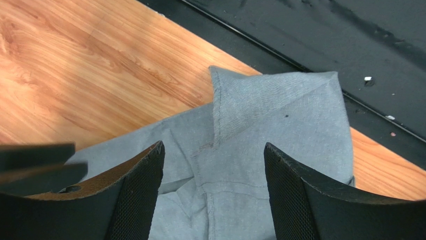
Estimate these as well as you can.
Which one is deeper in the image, the black strip near (357, 35) or the point at (72, 75)? Answer in JSON.
Answer: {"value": "point at (72, 75)"}
Which one is deeper in the image, the point at (300, 214) or the point at (395, 166)? Answer in JSON.
Answer: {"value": "point at (395, 166)"}
Which one is deeper in the image, the point at (294, 203) or the point at (181, 45)? Answer in JSON.
Answer: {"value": "point at (181, 45)"}
Estimate the distance between the camera and the point at (376, 69). In millimetres, please. Answer in JSON.
Answer: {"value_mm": 207}
Depth of the point at (188, 130) from the viewer? In millimetres, please. Answer in JSON.
Answer: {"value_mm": 257}
